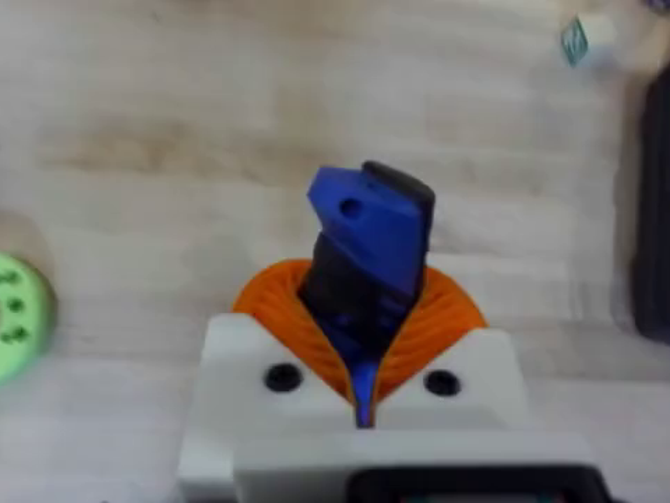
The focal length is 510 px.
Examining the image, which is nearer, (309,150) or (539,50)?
(309,150)

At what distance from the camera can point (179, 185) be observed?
409mm

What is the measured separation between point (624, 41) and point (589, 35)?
0.235 ft

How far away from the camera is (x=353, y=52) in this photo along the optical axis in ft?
1.49

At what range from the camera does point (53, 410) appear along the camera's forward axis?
1.185ft

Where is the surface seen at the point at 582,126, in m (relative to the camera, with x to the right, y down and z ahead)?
(0.229, -0.115, 0.463)

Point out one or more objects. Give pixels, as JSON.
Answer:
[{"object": "blue screwdriver", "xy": [366, 239]}]

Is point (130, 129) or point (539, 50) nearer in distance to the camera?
point (130, 129)

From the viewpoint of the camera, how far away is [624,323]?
419 mm

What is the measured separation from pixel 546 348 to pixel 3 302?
40.1 centimetres

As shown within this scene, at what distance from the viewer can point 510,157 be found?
44.7cm

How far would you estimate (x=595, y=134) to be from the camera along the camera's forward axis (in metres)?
0.46

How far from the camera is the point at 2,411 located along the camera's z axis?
1.175 ft

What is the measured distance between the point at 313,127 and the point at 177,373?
223 mm

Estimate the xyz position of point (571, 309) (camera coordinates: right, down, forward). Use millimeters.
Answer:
(196, 48, 417)

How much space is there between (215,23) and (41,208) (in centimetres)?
21.0

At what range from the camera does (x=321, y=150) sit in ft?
1.41

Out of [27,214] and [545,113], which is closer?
[27,214]
